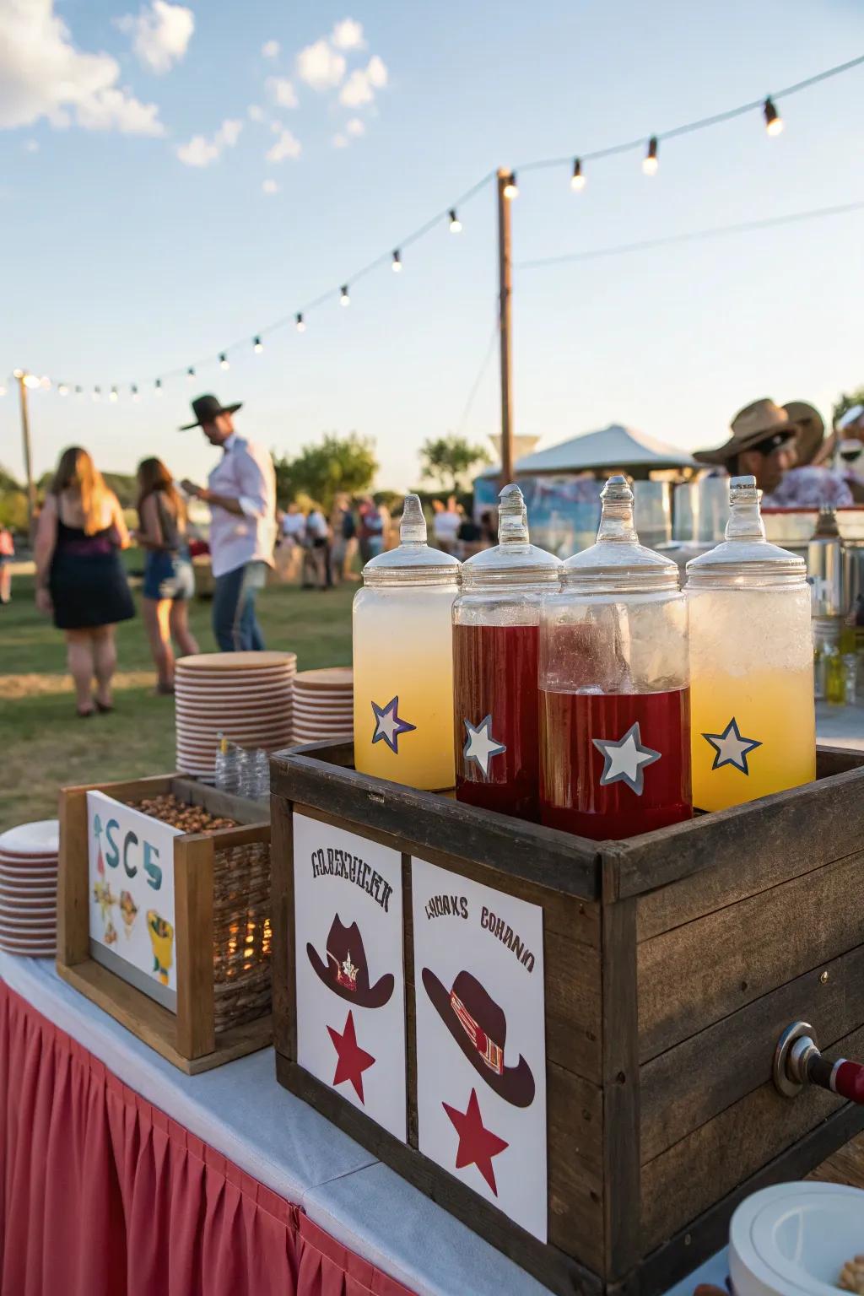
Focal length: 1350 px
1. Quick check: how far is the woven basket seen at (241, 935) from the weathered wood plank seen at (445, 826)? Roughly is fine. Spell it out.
Forty-seven centimetres.
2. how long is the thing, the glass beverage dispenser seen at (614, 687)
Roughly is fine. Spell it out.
Twenty-eight centimetres.
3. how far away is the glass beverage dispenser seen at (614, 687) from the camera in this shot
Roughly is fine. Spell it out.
One hundred two centimetres.
